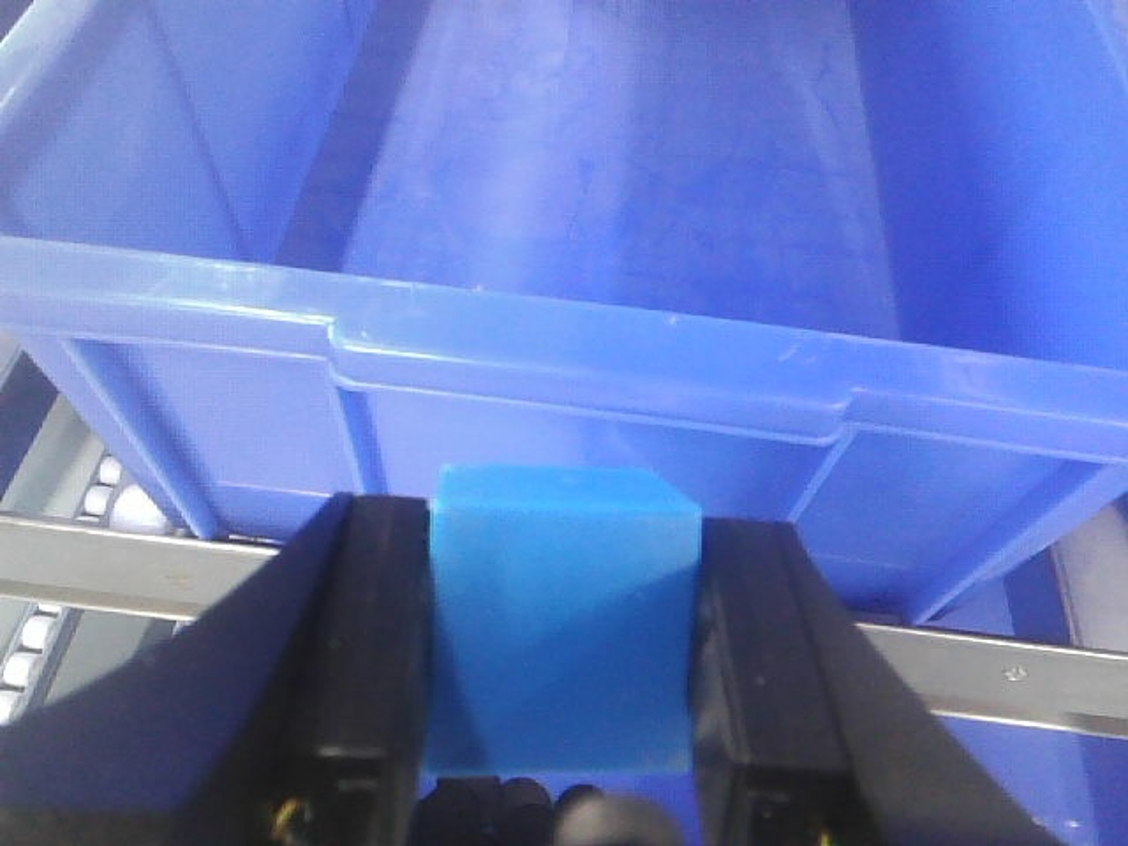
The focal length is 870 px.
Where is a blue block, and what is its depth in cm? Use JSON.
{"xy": [566, 568], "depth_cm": 10.4}
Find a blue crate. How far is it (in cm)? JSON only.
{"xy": [788, 256], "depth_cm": 45.1}
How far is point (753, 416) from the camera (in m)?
0.20
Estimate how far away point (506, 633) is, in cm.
10.5
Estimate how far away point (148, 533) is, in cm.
33.8
